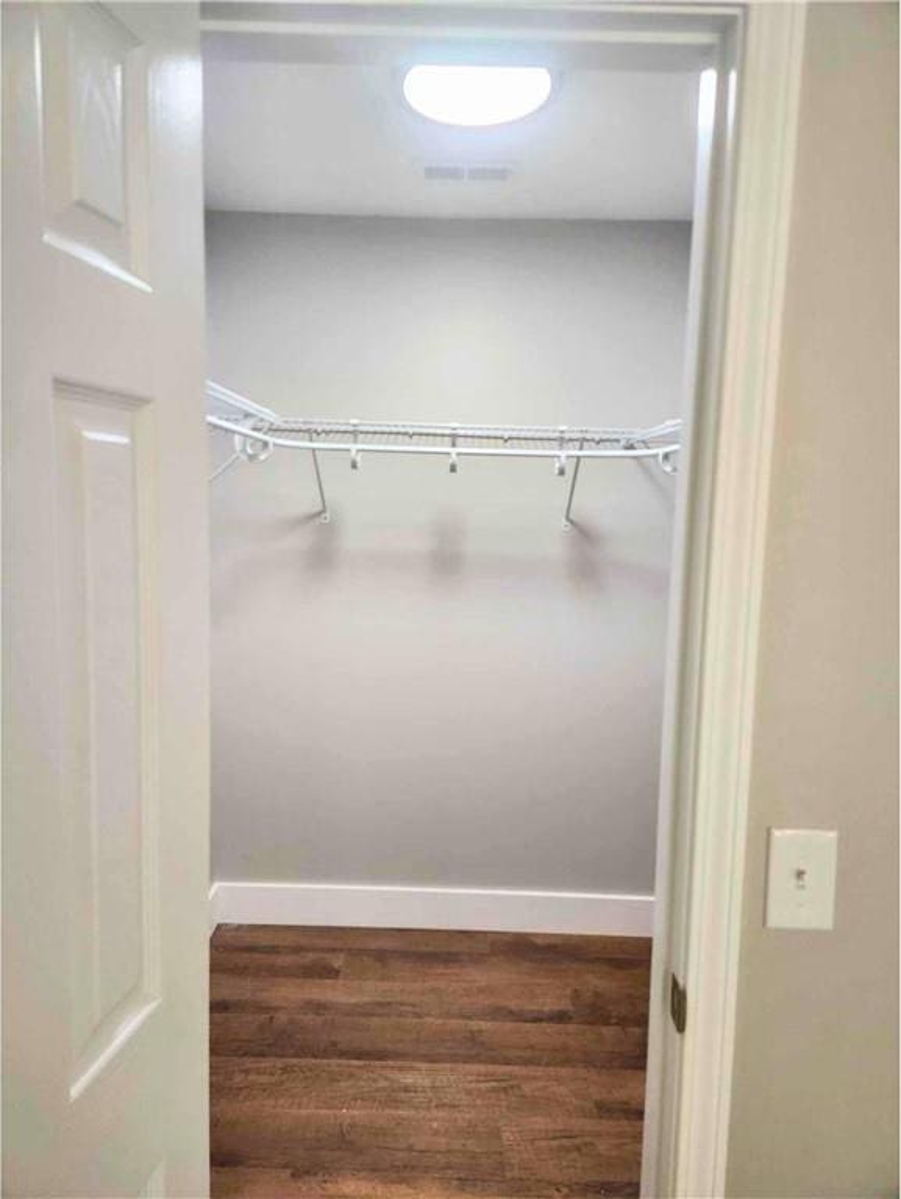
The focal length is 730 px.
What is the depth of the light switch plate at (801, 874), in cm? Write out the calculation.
Edges: (801, 828), (801, 931)
True size: about 12.1 cm
Size in pixels = 931 - 828 = 103 px
Distance from the camera = focal length * true size / size in pixels = 730 * 12.1 / 103 = 85.8 cm
